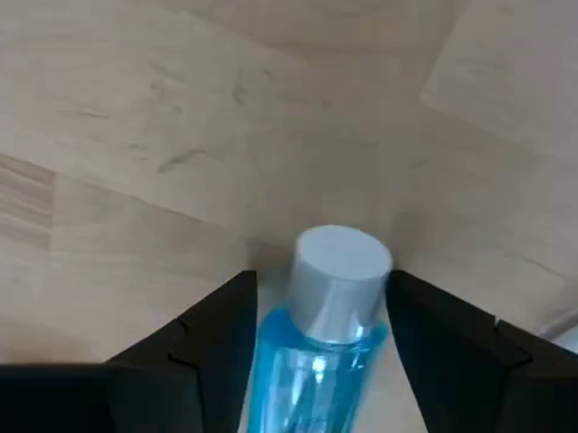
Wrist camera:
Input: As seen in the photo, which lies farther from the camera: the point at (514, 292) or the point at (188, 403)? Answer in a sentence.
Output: The point at (514, 292) is deeper.
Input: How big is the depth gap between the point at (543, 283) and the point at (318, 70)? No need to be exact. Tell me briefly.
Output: Something like 25 mm.
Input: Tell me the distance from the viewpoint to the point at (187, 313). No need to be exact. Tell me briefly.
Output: Somewhere near 77 mm.
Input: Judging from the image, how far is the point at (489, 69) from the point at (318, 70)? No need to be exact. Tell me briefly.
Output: roughly 37 mm
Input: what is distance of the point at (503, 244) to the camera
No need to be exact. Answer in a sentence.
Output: The camera is 107 mm from the point at (503, 244).
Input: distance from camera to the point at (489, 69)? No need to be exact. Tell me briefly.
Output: Somewhere near 86 mm.
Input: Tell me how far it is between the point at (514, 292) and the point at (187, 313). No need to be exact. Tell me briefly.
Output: Best guess: 94 mm.
